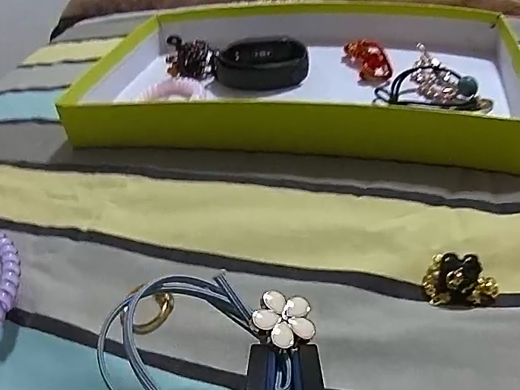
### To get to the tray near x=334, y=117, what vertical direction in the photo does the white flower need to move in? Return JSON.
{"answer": "up"}

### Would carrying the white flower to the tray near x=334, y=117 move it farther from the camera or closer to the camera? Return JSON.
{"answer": "farther"}

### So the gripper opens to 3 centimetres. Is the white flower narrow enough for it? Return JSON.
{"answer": true}

